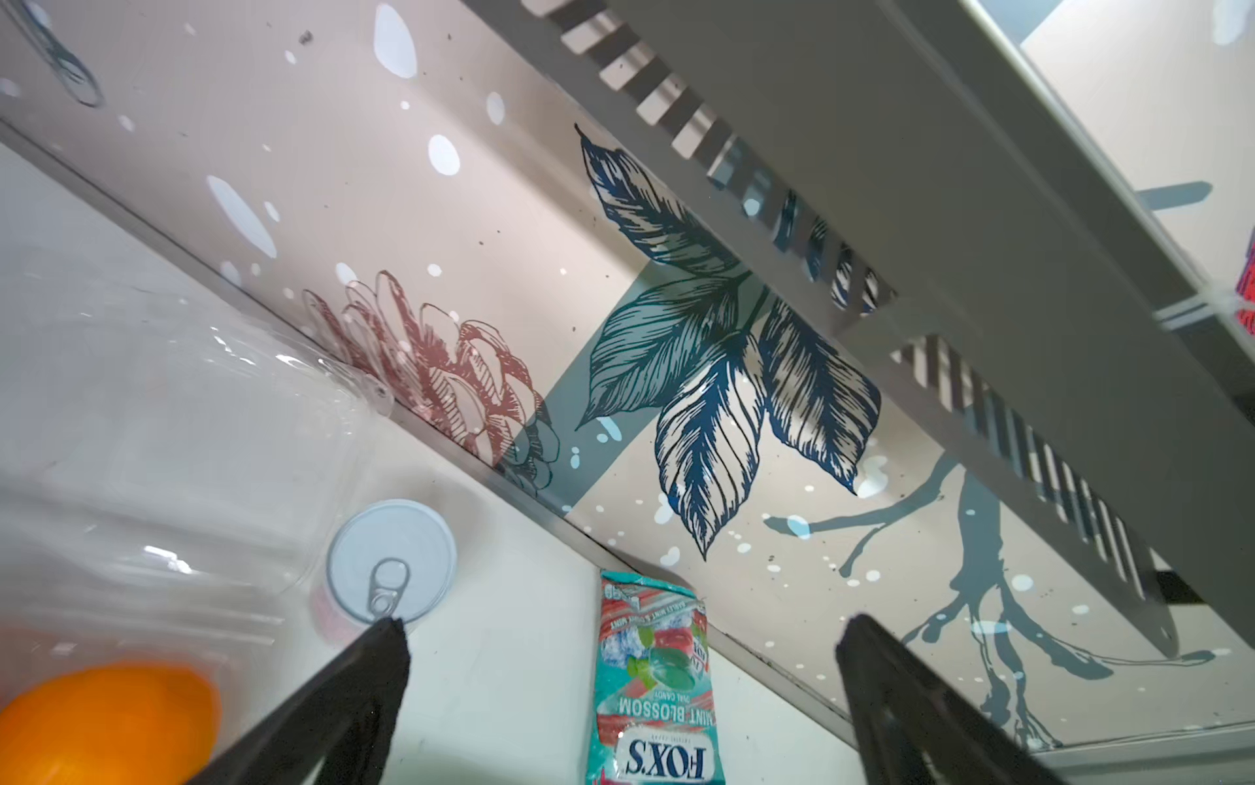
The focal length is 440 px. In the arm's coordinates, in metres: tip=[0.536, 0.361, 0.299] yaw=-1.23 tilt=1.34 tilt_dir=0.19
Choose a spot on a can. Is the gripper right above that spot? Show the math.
Can: pixel (391, 560)
Going straight down, the gripper lands: below the picture
Gap right in the picture ≈ -0.036 m
Gap up in the picture ≈ 0.098 m
Picture right, in the arm's axes = (cos(yaw), sin(yaw)) = (cos(-1.23), sin(-1.23)) = (0.334, -0.942)
Picture up, in the arm's axes = (-sin(yaw), cos(yaw)) = (0.942, 0.334)
Move = gap right × picture right + gap up × picture up = -0.036 × (0.334, -0.942) + 0.098 × (0.942, 0.334) = (0.080, 0.067) m
New position = tip + move = (0.536, 0.361) + (0.080, 0.067) = (0.616, 0.428) m
Length of the move = √(0.080² + 0.067²) = 0.104 m
Lined up (within 0.02 m)? 0.104 ≥ 0.02, so no
